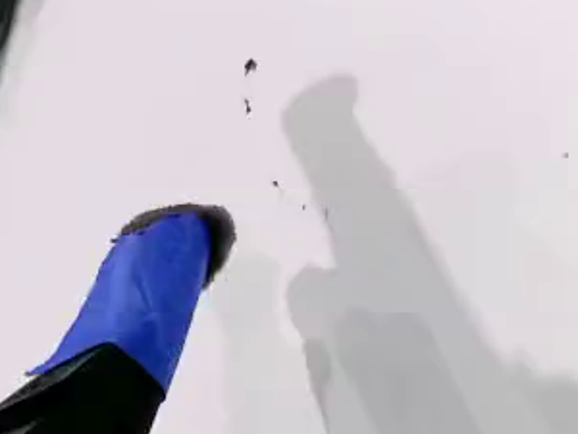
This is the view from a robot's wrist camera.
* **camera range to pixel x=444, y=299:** 13.0 cm
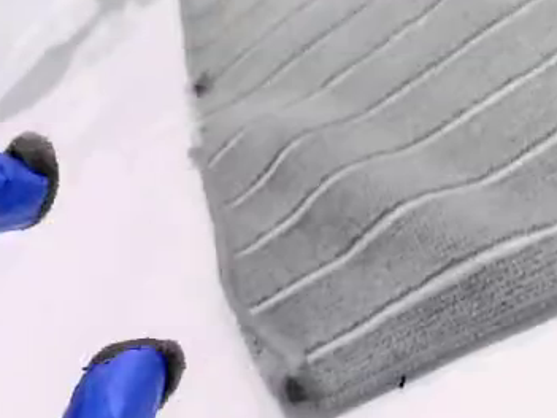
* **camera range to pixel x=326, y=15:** 27.3 cm
